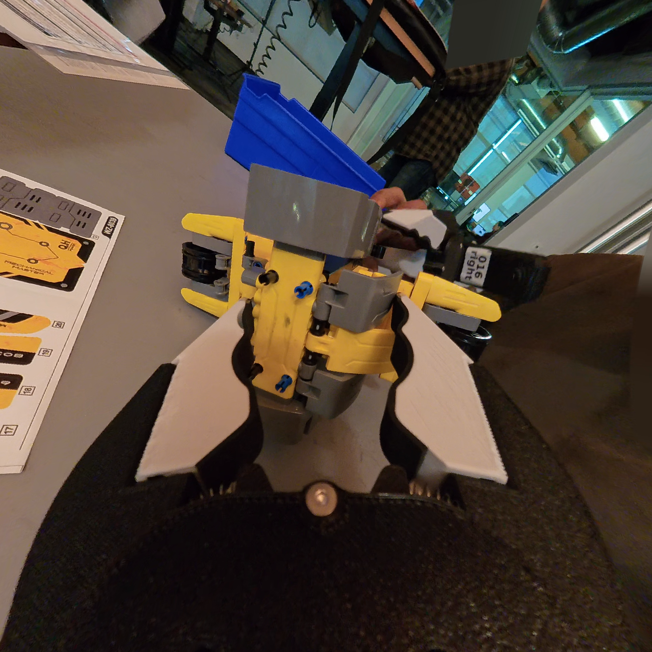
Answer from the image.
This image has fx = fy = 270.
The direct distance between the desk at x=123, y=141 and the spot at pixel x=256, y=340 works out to 12 inches.
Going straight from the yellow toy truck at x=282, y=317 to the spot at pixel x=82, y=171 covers 9 inches.
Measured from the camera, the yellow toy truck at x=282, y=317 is 5 inches away.
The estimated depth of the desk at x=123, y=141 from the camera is 11 inches.
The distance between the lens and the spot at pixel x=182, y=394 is 3 inches.
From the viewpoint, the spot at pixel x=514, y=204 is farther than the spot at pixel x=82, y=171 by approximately 149 inches.
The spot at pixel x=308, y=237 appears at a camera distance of 4 inches.
